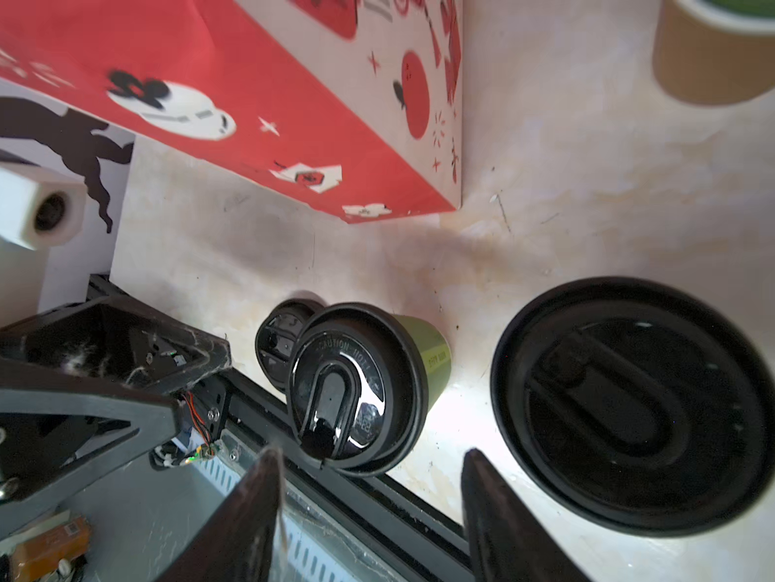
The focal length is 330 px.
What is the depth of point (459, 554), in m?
0.26
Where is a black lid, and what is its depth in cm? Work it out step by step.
Location: (639, 413)
Opposite edges: (582, 515), (691, 297)
Size in the image = sqrt((691 - 582)**2 + (515 - 297)**2) = 244 px
Physical size ~ 8.3 cm
Depth = focal length * physical size / size in the image = 330 * 8.3 / 244 = 11.2 cm
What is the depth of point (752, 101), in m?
0.19
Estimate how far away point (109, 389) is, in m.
0.14
